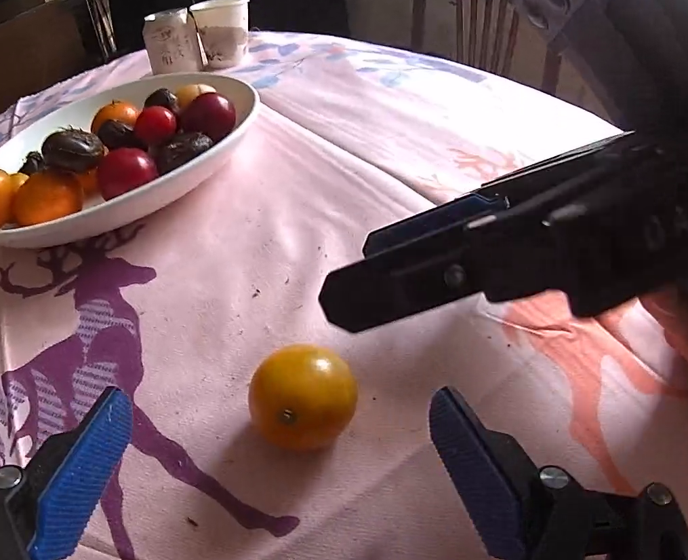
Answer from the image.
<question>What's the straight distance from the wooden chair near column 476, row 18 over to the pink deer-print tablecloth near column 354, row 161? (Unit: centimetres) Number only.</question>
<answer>76.2</answer>
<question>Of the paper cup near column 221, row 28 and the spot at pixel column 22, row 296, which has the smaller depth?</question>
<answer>spot at pixel column 22, row 296</answer>
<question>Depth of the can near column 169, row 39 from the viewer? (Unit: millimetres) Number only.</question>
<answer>394</answer>
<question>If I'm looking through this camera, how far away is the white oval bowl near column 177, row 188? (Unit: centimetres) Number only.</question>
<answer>22.2</answer>
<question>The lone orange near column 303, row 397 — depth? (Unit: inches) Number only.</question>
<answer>4.8</answer>
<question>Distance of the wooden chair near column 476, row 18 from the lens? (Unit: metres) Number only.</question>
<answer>0.770</answer>
